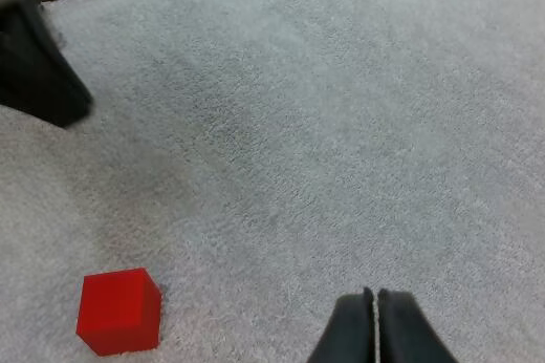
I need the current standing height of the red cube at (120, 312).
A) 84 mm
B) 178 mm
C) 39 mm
C
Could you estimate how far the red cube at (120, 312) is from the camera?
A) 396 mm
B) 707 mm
A
